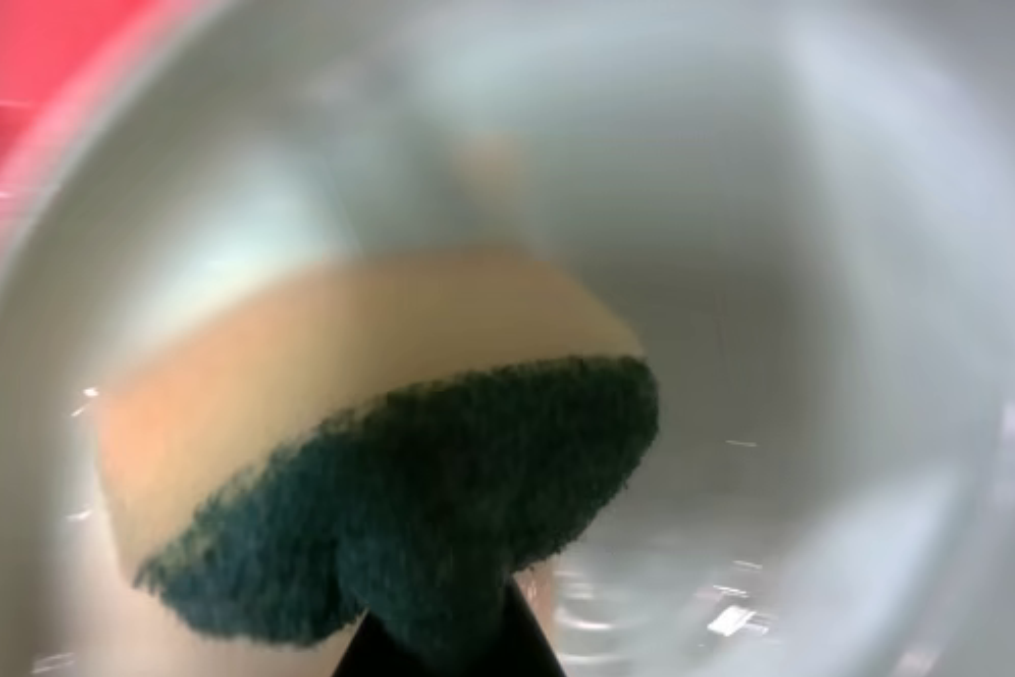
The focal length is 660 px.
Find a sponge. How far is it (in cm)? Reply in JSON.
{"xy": [374, 366], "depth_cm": 8.2}
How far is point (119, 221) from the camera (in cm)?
7.4
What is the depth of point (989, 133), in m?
0.099
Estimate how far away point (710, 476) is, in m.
0.107
